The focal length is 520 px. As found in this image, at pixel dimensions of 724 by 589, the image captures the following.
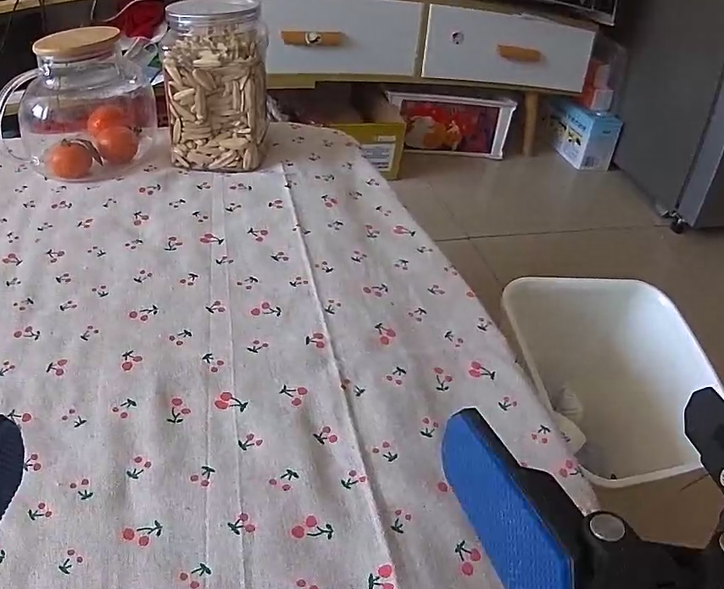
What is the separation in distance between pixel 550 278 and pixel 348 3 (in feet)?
2.337

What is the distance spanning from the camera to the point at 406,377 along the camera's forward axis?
310 millimetres

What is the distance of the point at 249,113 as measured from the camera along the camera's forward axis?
42.9 centimetres

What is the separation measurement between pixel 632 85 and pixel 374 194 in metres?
1.154

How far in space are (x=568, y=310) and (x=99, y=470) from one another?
452 millimetres

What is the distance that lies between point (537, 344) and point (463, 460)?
1.517ft

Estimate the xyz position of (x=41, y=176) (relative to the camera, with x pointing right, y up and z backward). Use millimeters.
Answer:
(-295, 112, -414)

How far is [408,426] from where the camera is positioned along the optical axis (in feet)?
0.930

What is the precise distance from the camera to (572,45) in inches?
43.35

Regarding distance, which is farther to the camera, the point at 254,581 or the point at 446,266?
the point at 446,266

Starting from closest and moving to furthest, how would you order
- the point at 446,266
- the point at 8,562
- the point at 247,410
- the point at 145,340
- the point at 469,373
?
the point at 8,562 < the point at 247,410 < the point at 145,340 < the point at 469,373 < the point at 446,266

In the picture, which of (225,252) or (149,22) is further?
(149,22)

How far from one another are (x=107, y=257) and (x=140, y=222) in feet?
0.158

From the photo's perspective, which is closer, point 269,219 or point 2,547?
point 2,547

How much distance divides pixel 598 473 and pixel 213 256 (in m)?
0.522

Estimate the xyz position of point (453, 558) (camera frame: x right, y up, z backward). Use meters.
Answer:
(0.050, -0.125, -0.228)

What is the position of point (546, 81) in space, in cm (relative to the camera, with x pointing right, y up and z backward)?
(47.8, 50.3, -115.7)

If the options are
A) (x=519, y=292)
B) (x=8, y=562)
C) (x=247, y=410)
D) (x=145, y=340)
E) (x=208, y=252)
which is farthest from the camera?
(x=519, y=292)

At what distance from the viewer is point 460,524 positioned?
0.796ft

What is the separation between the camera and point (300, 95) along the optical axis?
109.6cm

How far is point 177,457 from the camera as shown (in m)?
0.245

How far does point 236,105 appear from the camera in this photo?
1.392 ft

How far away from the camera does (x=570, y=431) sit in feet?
1.694
